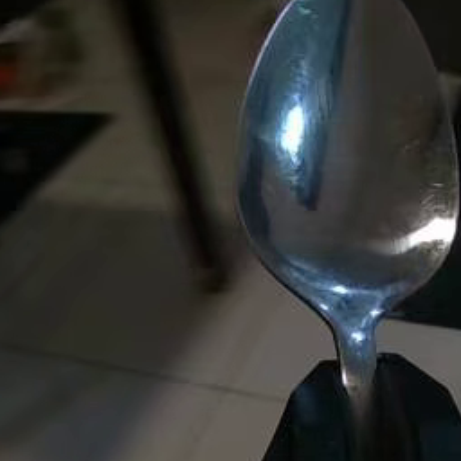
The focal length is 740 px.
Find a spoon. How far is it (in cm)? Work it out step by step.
Location: (348, 184)
Endpoints: (238, 185), (458, 185)
Apparent size = 458 - 238 = 220 px
Physical size ≈ 3.9 cm
Depth = focal length × physical size / apparent size = 740 × 3.9 / 220 = 13.1 cm
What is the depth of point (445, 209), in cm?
12.6
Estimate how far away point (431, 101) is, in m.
0.13
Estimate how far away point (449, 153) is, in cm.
12.9
